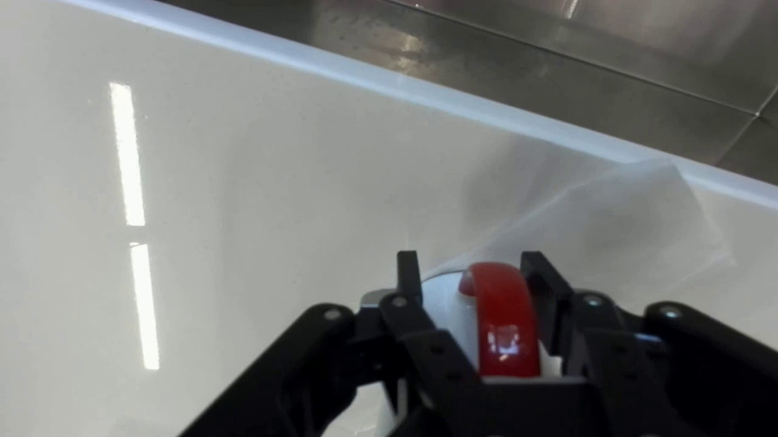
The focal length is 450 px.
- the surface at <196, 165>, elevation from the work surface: 0 mm
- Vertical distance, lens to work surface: 155 mm
